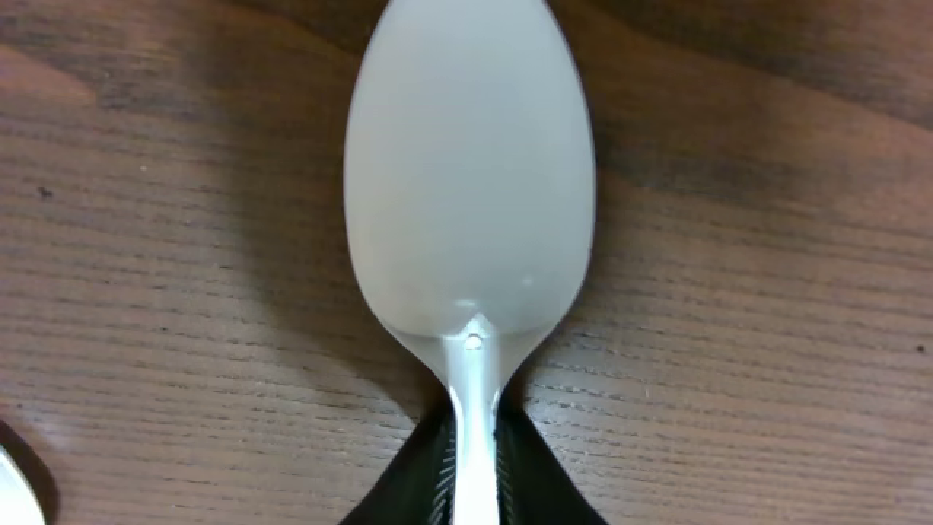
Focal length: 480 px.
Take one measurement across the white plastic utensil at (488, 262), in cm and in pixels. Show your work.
Physical size: about 3.7 cm
Edges: (353, 262), (586, 262)
Apparent size = 586 - 353 = 233 px
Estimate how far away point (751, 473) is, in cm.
10.3
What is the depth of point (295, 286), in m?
0.080
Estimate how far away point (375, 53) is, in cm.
6.3
